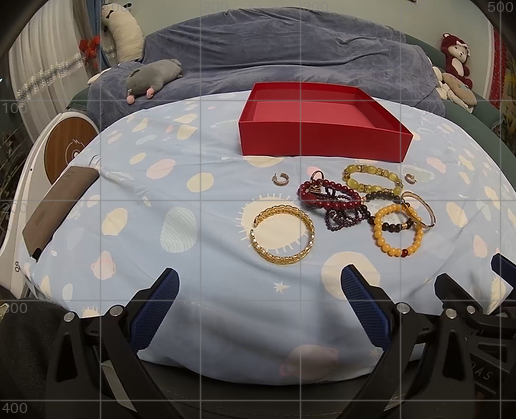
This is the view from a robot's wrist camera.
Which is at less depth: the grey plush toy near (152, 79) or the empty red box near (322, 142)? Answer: The empty red box is in front.
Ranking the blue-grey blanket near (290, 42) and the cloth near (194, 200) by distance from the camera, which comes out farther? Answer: The blue-grey blanket is the farther one.
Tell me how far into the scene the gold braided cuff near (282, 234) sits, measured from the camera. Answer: I'd estimate 17.7 centimetres.
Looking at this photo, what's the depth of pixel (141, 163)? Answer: Approximately 28.0 centimetres.
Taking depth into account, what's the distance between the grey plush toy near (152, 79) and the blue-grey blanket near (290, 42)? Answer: Roughly 88.2 centimetres.
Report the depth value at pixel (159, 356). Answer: It's roughly 10.7 centimetres from the lens.
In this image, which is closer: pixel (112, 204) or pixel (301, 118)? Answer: Going with pixel (112, 204).
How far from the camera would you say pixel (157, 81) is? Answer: 82.9 centimetres, roughly.
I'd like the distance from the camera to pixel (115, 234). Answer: Looks like 18.7 centimetres.
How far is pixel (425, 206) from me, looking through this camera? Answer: About 18.0 centimetres.
